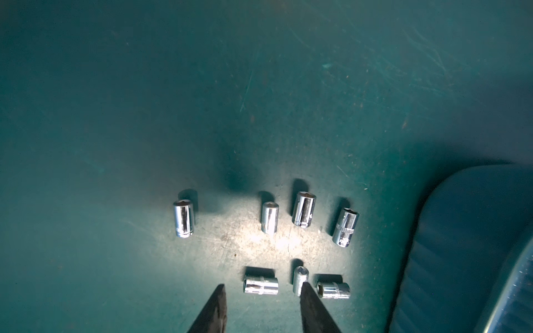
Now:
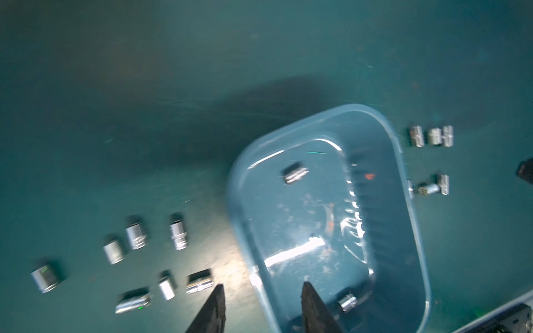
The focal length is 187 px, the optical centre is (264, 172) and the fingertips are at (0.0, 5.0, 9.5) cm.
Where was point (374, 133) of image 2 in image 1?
out of view
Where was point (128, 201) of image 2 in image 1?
[308, 161]
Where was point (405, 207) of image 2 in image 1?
out of view
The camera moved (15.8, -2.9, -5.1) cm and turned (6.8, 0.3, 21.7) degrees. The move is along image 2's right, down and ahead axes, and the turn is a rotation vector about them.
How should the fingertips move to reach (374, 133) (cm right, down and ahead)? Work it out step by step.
In image 1: out of view, so can't triangulate
Depth: about 17.0 cm
Right of the camera: about 10.1 cm
Down from the camera: about -3.4 cm
From the fingertips = (right, down, depth) - fingertips = (10.1, -3.4, 17.0) - (0.0, 5.0, 9.5) = (10.1, -8.4, 7.5) cm
If I closed now, would that point be between the fingertips? no
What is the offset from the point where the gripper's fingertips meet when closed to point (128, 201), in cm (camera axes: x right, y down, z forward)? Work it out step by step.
In image 1: (308, 161)
Lens distortion: small
With the camera's turn undone = (308, 161) rotated by (-6.8, -0.3, -21.7) degrees = (304, 167)
Disparity in x = 304 - 128 = 176 px
Pixels from centre = 304 - 264 = 40 px
Depth = (focal length * move right - pixels from centre * move ahead) / disparity = (187 * 15.8 - 40 * (-5.1)) / 176 = (2954.6 - (-204)) / 176 = 3158.6 / 176 = 17.9 cm
Right of the camera: about -13.1 cm
Down from the camera: about 2.6 cm
From the fingertips = (right, down, depth) - fingertips = (-13.1, 2.6, 17.9) - (0.0, 5.0, 9.5) = (-13.1, -2.4, 8.4) cm
If I closed now, would that point be between the fingertips? no
